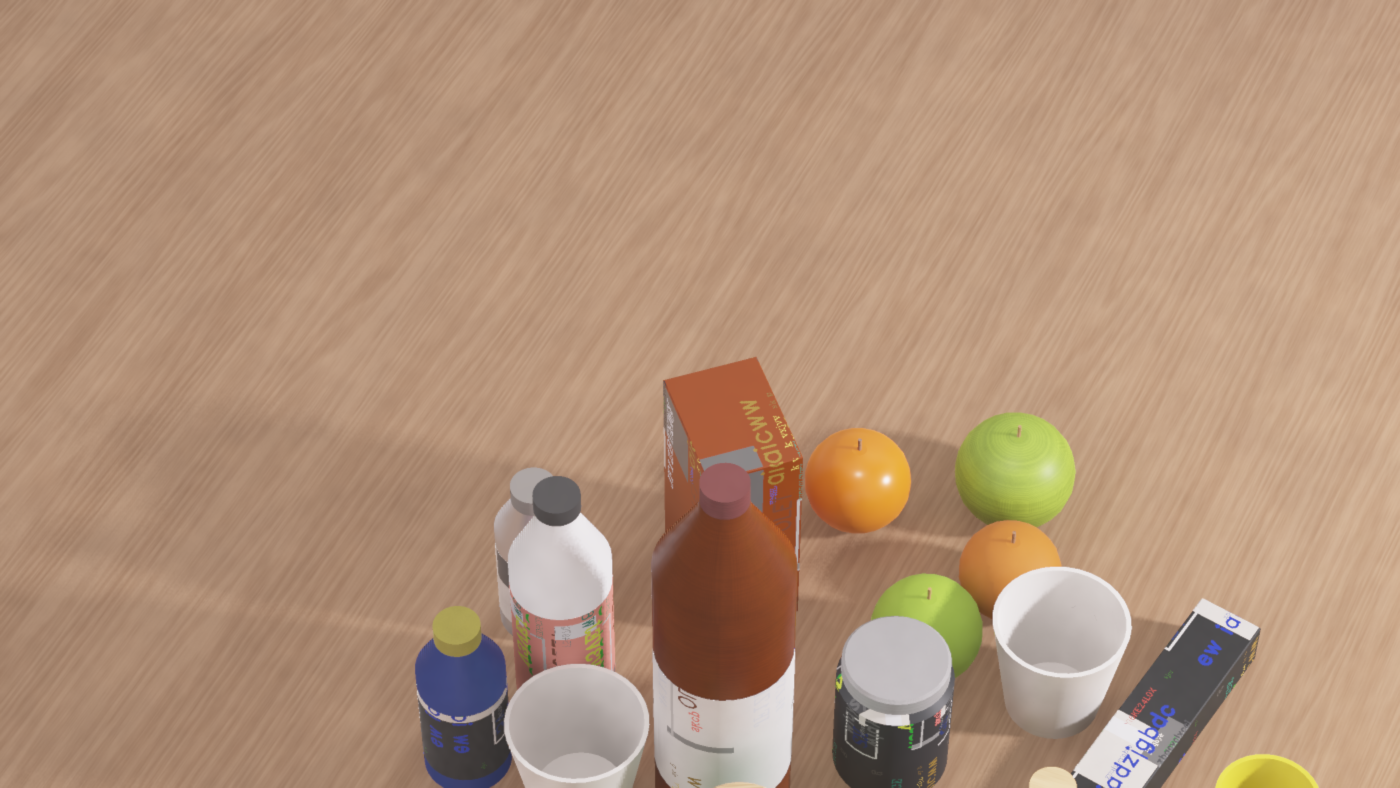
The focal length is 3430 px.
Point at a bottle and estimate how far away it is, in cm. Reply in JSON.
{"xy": [462, 703], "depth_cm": 215.2}
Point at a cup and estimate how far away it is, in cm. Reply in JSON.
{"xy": [577, 728], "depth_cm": 223.0}
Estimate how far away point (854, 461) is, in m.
2.324
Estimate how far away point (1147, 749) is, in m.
2.207
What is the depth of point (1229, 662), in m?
2.253
